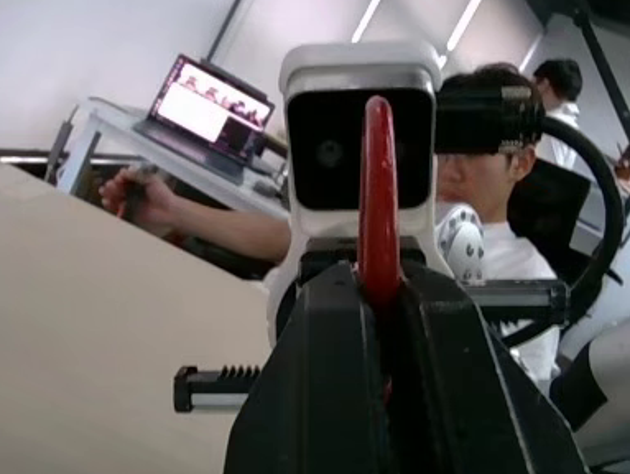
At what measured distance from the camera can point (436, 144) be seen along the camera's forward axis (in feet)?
0.60

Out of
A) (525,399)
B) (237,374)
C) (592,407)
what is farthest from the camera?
(592,407)

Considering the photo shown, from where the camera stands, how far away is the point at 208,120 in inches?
65.54

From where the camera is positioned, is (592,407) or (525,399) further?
(592,407)

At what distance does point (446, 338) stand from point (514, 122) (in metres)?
0.12

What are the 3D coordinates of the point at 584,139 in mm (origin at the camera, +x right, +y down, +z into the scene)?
(81, -30, 196)

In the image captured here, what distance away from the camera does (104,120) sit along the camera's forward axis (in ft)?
4.71

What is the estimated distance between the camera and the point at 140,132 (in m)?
1.46

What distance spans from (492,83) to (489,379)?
0.441ft

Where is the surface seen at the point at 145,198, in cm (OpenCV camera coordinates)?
(-24.9, -5.7, 96.2)

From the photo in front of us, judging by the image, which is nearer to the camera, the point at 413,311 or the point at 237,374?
the point at 413,311

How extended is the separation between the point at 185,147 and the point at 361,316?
4.914 feet

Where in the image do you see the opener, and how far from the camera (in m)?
(377,195), 0.088 m

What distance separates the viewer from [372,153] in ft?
0.30

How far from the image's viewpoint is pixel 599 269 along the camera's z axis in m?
0.21

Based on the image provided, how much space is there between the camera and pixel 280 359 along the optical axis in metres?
0.07

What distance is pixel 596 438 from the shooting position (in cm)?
35.7
